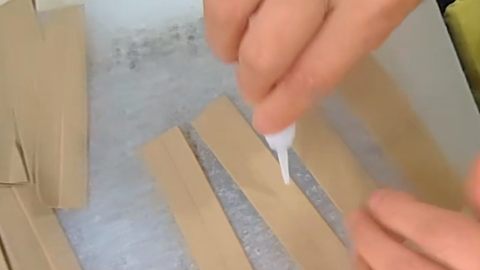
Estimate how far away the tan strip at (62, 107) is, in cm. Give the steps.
Opposite edges: (62, 8), (62, 208)
True span ≈ 12.4 cm
Span in the image = 208 - 8 = 200 px
Focal length ≈ 380 px
Distance from the camera = focal length × true span / span in the image = 380 × 12.4 / 200 = 23.6 cm
